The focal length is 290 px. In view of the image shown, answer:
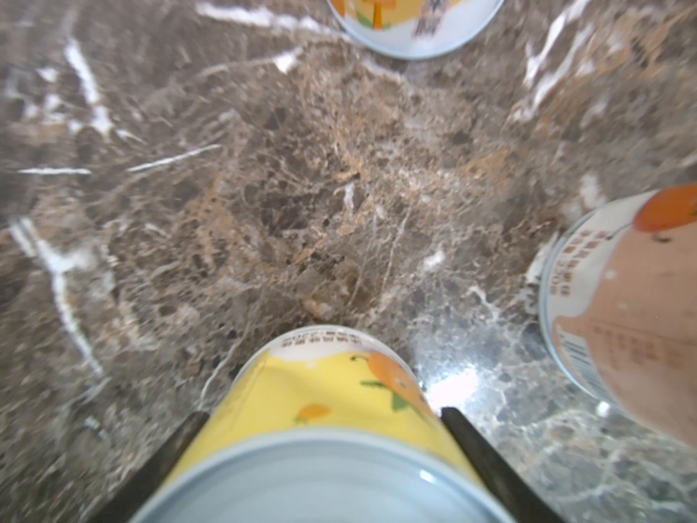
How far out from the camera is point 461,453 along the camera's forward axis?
0.07 m

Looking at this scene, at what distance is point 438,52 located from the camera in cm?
11.4

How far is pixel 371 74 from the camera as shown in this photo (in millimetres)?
115

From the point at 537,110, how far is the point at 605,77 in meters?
0.03

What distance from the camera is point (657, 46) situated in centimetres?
11.8

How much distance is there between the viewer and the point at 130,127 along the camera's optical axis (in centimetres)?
11.2

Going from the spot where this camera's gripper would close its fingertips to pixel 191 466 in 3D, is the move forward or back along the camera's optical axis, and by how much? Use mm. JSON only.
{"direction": "back", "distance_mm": 40}

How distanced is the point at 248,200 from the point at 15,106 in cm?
10.5

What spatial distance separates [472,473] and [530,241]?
0.09m

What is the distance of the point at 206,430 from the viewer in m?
0.07

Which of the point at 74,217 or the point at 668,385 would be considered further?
the point at 74,217

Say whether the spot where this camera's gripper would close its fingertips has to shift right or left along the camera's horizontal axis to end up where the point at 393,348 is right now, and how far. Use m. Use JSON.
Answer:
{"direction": "right", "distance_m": 0.026}

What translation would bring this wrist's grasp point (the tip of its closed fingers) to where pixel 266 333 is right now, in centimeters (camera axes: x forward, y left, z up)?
(2.2, 2.5, 2.3)

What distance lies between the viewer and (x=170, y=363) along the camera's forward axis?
11.5 cm

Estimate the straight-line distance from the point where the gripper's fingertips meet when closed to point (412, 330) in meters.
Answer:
0.05

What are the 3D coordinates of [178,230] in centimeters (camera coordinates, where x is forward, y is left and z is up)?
(11.4, 7.0, 1.2)

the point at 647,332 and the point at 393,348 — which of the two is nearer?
the point at 647,332

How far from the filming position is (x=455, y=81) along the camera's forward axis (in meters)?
0.12

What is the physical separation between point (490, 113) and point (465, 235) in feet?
0.15

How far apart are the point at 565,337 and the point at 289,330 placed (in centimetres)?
10.0

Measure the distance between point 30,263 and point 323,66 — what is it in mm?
143

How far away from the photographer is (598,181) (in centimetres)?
11.9

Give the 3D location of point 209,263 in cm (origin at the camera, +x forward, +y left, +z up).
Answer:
(11.5, 5.7, -0.1)

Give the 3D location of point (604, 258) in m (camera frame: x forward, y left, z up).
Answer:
(0.097, -0.078, 0.001)
